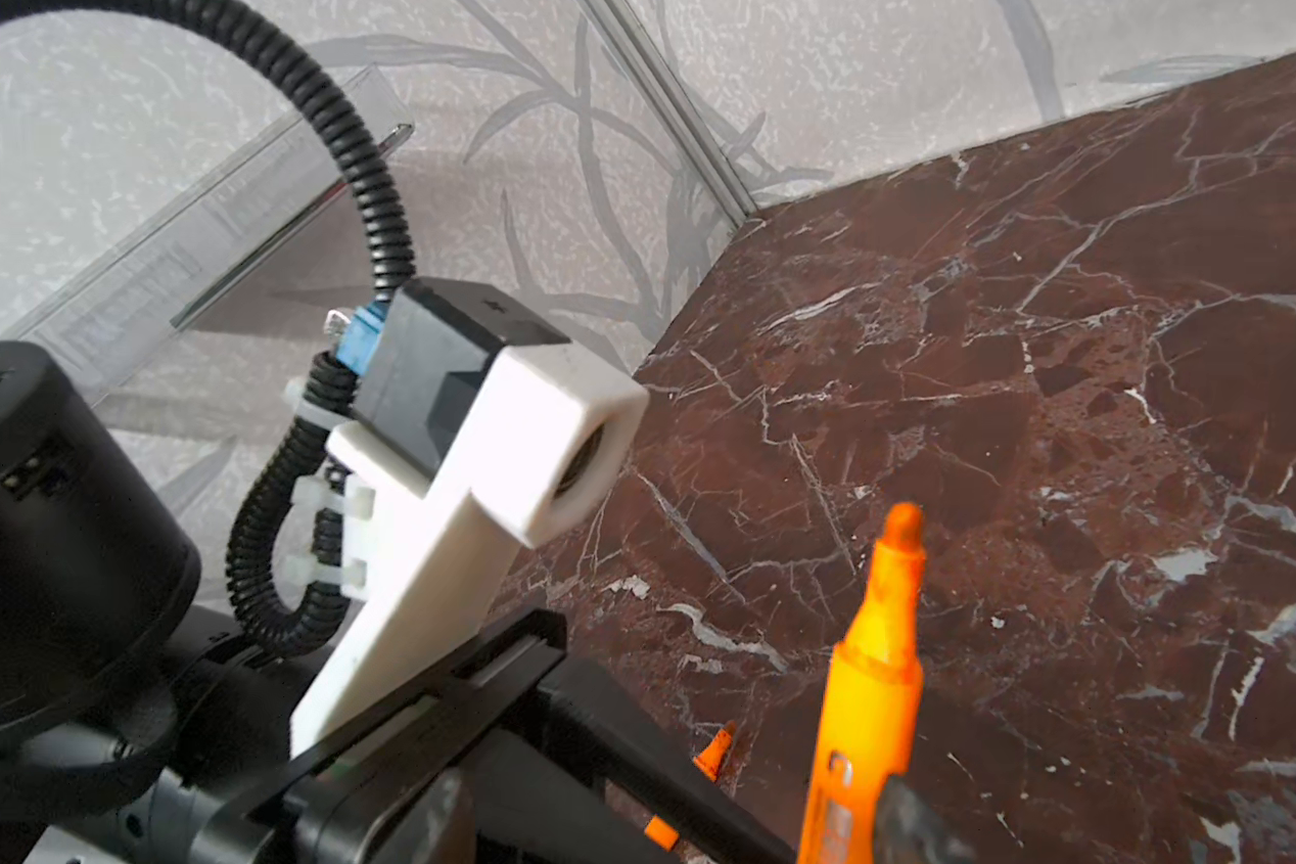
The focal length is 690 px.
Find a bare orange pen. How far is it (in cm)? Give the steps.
Pixel: (875, 678)
Endpoints: (817, 745), (908, 761)
Size in the image = √((908 - 817)² + (761 - 745)²) = 92 px
Real size ≈ 1.4 cm
Depth = focal length · real size / size in the image = 690 · 1.4 / 92 = 10.5 cm
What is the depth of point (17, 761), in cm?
14.7
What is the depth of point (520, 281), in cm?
76.5
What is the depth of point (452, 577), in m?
0.137
